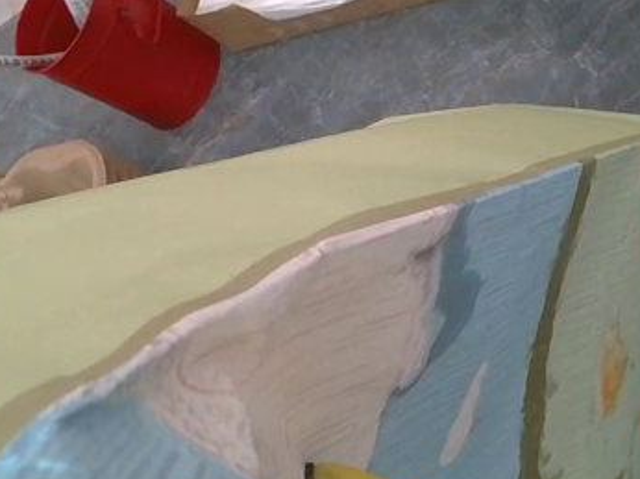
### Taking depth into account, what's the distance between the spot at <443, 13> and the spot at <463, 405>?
Around 352 mm.

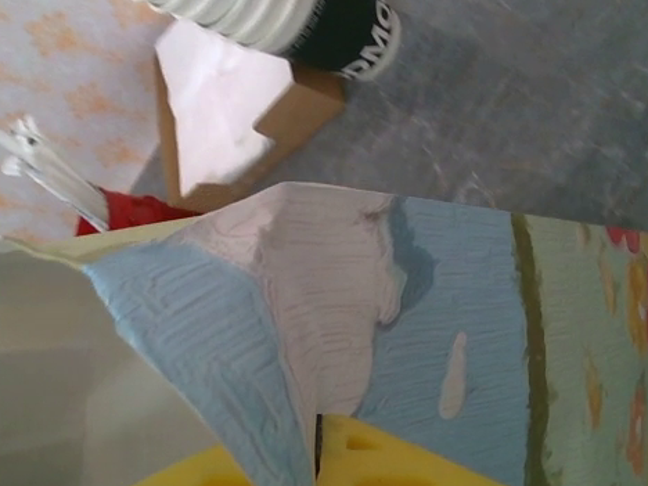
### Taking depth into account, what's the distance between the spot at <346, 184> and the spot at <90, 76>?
Around 389 mm.

